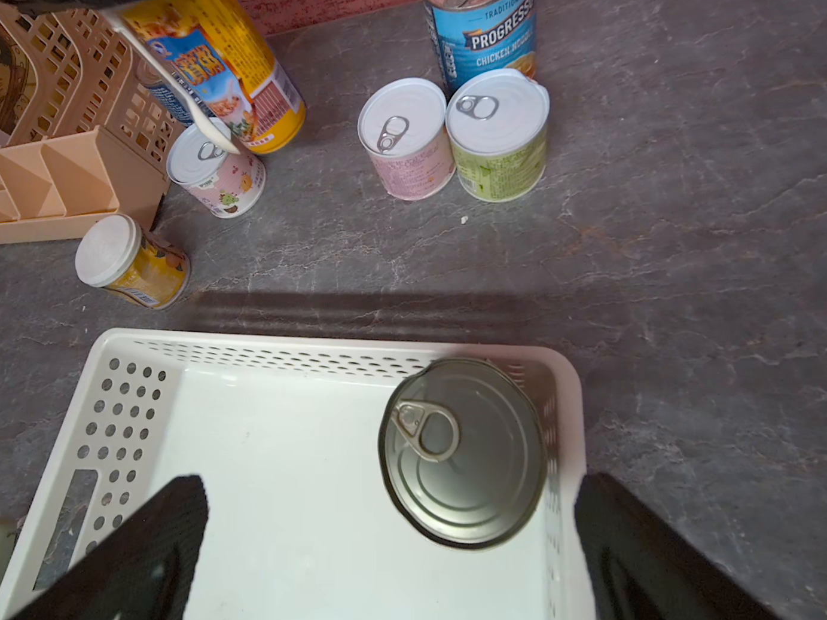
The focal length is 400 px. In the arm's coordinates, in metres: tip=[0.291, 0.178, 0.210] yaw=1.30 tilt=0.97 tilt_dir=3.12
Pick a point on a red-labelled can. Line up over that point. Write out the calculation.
Red-labelled can: at (463, 453)
Going straight down, the gripper lands at: (457, 495)
Gap right in the picture ≈ 0.004 m
Gap up in the picture ≈ 0.016 m
Picture right, in the arm's axes = (cos(yaw), sin(yaw)) = (cos(1.30), sin(1.30)) = (0.267, 0.964)
Picture up, in the arm's axes = (-sin(yaw), cos(yaw)) = (-0.964, 0.267)
Move = gap right × picture right + gap up × picture up = 0.004 × (0.267, 0.964) + 0.016 × (-0.964, 0.267) = (-0.014, 0.008) m
Goal = tip + move = (0.291, 0.178) + (-0.014, 0.008) = (0.277, 0.186) m
Length of the move = √((-0.014)² + 0.008²) = 0.016 m
Lined up already (within 0.02 m)? 0.016 < 0.02, so yes
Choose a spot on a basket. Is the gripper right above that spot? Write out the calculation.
Basket: at (121, 416)
Going straight down, the gripper lands at: (457, 495)
Gap right in the picture ≈ -0.272 m
Gap up in the picture ≈ 0.047 m
Picture right, in the arm's axes = (cos(yaw), sin(yaw)) = (cos(1.30), sin(1.30)) = (0.267, 0.964)
Picture up, in the arm's axes = (-sin(yaw), cos(yaw)) = (-0.964, 0.267)
Move = gap right × picture right + gap up × picture up = -0.272 × (0.267, 0.964) + 0.047 × (-0.964, 0.267) = (-0.118, -0.250) m
Goal = tip + move = (0.291, 0.178) + (-0.118, -0.250) = (0.173, -0.072) m
Length of the move = √((-0.118)² + (-0.250)²) = 0.276 m
Lined up (within 0.02 m)? 0.276 ≥ 0.02, so no
